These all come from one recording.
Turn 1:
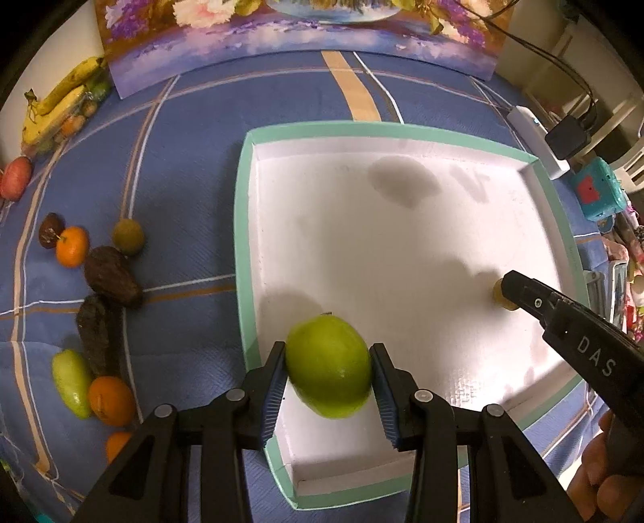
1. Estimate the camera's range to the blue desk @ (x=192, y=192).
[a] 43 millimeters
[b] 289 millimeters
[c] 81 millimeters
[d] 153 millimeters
d
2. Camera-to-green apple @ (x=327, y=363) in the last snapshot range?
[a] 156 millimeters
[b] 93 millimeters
b
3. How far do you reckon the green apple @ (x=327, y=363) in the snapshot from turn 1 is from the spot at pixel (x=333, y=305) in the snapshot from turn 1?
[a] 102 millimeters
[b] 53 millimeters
b
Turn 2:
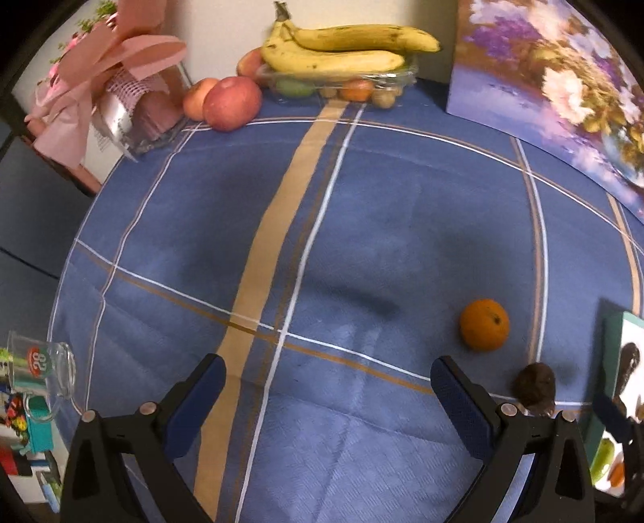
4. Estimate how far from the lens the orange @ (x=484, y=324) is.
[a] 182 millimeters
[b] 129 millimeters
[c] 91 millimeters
b
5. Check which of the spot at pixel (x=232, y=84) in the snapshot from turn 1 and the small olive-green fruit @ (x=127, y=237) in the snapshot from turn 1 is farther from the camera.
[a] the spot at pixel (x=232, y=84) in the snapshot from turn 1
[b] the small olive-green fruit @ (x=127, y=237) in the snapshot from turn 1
a
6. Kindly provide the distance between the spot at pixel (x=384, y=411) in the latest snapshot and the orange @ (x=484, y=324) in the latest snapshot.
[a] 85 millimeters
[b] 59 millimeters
a
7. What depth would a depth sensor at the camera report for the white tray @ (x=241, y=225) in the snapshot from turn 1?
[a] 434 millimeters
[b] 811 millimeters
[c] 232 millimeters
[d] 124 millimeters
d
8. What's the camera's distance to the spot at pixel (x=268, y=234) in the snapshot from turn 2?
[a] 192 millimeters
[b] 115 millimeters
a
